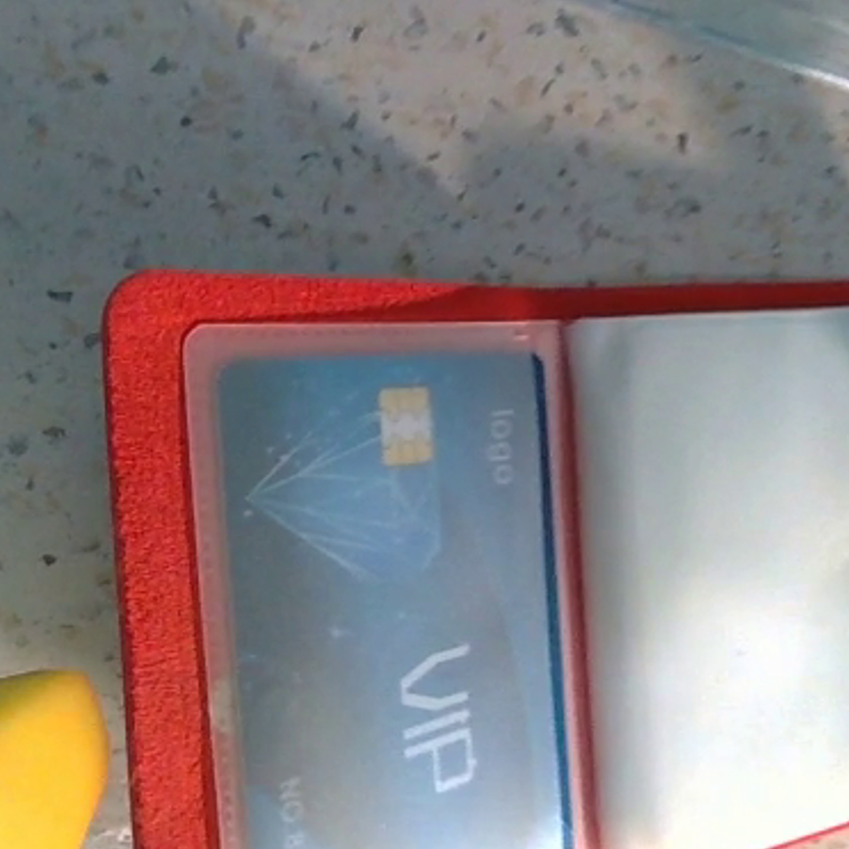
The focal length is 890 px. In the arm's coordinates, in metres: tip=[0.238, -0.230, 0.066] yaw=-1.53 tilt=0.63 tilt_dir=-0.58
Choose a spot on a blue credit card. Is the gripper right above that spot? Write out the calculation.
Blue credit card: at (379, 610)
Going straight down, the gripper lands at: (438, 643)
Error right in the image ~ -0.009 m
Error up in the image ~ 0.005 m
Image right, in the arm's axes = (cos(yaw), sin(yaw)) = (cos(-1.53), sin(-1.53)) = (0.041, -0.999)
Image up, in the arm's axes = (-sin(yaw), cos(yaw)) = (0.999, 0.041)
Move = error right * image right + error up * image up = -0.009 * (0.041, -0.999) + 0.005 * (0.999, 0.041) = (0.005, 0.009) m
Target = tip + move = (0.238, -0.230) + (0.005, 0.009) = (0.243, -0.221) m
Distance to move = sqrt(0.005**2 + 0.009**2) = 0.010 m
Lined up (within 0.02 m)? 0.010 < 0.02, so yes
